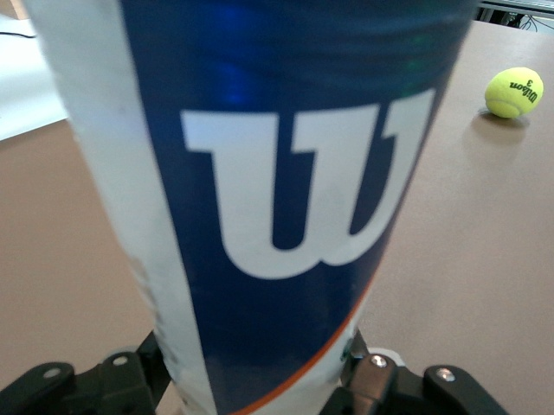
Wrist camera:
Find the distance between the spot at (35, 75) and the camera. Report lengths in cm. 52.9cm
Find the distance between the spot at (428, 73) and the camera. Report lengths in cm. 6.1cm
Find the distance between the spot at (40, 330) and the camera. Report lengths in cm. 21.3cm
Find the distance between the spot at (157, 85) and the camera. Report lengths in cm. 4.9cm
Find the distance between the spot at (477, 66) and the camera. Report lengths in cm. 64.2cm
